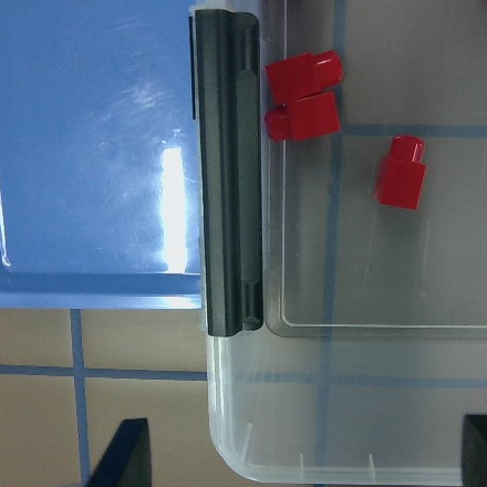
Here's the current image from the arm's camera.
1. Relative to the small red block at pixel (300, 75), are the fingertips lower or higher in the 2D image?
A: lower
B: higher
A: lower
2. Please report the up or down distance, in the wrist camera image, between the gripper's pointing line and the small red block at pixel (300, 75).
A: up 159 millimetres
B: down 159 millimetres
A: up 159 millimetres
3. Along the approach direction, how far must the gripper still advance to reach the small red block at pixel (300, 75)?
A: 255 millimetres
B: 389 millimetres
A: 255 millimetres
